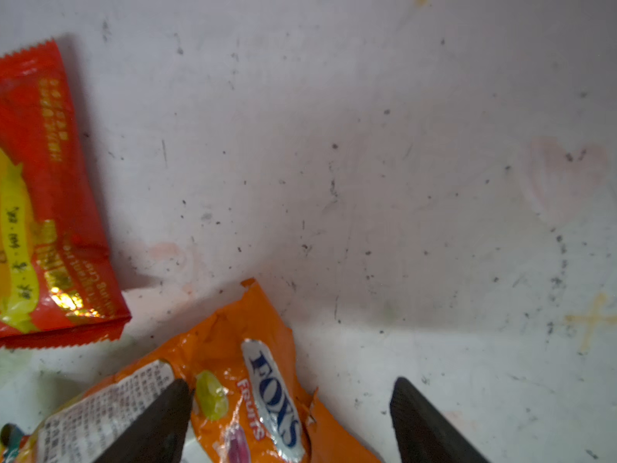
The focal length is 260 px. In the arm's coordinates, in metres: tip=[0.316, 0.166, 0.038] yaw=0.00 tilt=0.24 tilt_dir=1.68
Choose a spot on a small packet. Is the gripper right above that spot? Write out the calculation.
Small packet: at (23, 283)
Where the gripper would land: (286, 394)
Offset right in the picture ≈ -0.093 m
Offset up in the picture ≈ 0.037 m
Picture right, in the arm's axes = (cos(yaw), sin(yaw)) = (cos(0.00), sin(0.00)) = (1.000, 0.000)
Picture up, in the arm's axes = (-sin(yaw), cos(yaw)) = (0.000, 1.000)
Move = offset right × picture right + offset up × picture up = -0.093 × (1.000, 0.000) + 0.037 × (0.000, 1.000) = (-0.093, 0.037) m
Goal = tip + move = (0.316, 0.166) + (-0.093, 0.037) = (0.223, 0.203) m
Distance to move = √((-0.093)² + 0.037²) = 0.100 m
Lined up (within 0.02 m)? 0.100 ≥ 0.02, so no
